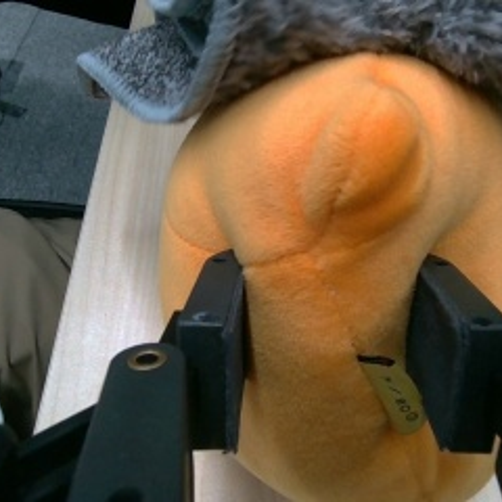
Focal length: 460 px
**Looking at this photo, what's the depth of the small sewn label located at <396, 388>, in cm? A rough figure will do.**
It's about 9 centimeters away.

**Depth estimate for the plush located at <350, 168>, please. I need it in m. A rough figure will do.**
About 0.08 meters.

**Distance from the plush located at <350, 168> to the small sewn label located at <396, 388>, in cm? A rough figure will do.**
About 4 centimeters, straight-line.

